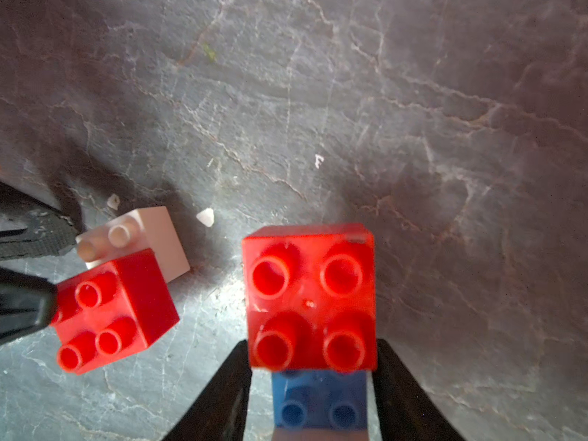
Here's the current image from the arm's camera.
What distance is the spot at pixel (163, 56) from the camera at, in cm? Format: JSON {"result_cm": 11.8}
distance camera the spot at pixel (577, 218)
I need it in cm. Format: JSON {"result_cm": 9.9}
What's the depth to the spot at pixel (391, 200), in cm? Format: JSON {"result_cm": 10.9}
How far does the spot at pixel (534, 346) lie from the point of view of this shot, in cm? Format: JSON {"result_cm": 10.7}
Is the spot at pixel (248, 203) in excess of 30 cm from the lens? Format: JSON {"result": false}
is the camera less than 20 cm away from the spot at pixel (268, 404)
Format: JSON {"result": true}
